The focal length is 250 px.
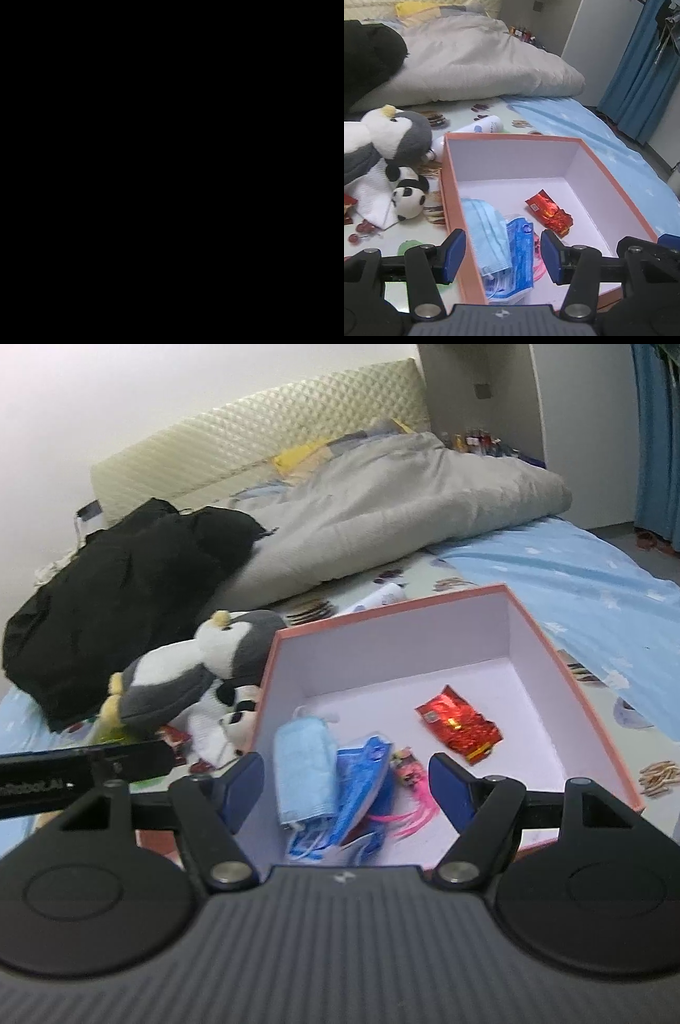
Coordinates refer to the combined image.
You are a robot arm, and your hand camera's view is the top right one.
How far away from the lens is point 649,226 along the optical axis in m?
0.385

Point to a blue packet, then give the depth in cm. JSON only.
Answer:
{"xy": [521, 251], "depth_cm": 35.4}

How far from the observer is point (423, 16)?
1180mm

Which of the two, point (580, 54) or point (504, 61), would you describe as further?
point (580, 54)

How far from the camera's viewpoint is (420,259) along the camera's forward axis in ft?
0.287

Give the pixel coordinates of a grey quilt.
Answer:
(477,61)

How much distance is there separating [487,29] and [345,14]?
1052 mm

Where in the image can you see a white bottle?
[484, 127]

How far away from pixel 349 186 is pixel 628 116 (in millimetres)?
2348

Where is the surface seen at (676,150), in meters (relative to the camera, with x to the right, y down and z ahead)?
(1.522, -0.167, 2.003)

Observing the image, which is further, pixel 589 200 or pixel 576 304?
pixel 589 200

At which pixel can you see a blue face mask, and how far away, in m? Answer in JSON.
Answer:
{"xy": [487, 230], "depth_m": 0.361}

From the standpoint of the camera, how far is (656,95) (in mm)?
1944

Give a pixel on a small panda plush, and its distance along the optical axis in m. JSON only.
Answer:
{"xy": [407, 196], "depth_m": 0.395}

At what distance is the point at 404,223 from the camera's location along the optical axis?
41.5 cm

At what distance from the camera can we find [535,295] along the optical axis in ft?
1.217

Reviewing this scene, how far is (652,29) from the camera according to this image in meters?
1.788

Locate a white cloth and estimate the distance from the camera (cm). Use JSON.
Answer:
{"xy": [375, 196], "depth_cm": 41.1}

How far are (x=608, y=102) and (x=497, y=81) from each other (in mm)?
1950

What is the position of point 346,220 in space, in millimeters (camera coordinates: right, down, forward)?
(-288, 90, 368)

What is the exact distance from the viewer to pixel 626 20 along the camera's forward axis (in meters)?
1.831

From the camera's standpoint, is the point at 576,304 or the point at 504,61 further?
the point at 504,61

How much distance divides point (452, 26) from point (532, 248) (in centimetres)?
122.5
